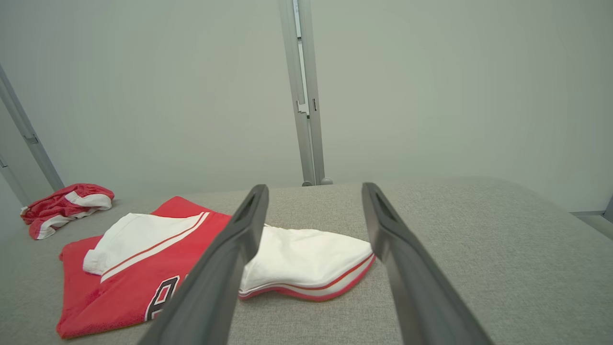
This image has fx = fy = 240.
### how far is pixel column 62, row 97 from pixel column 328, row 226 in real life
Around 100.0 cm.

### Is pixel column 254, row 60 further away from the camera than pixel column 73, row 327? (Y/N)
Y.

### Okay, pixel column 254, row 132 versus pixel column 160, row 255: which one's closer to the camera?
Pixel column 160, row 255 is closer.

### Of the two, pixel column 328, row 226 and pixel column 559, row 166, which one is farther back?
Farther: pixel column 559, row 166

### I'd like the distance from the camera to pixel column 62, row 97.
Looks like 75.2 cm.

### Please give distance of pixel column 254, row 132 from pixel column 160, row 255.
Roughly 50.8 cm.

